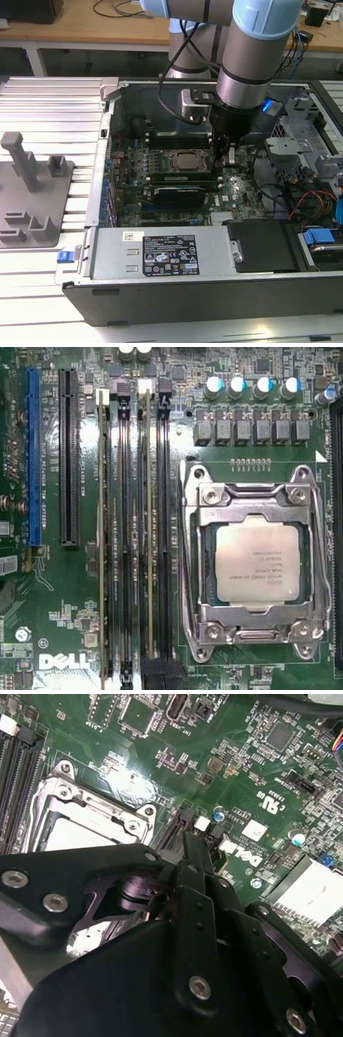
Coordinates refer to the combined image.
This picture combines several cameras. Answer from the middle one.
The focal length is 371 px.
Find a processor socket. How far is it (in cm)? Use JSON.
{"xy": [256, 559], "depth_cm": 18.8}
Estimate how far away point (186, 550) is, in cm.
19.2
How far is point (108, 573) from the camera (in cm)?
19.1
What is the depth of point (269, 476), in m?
0.196
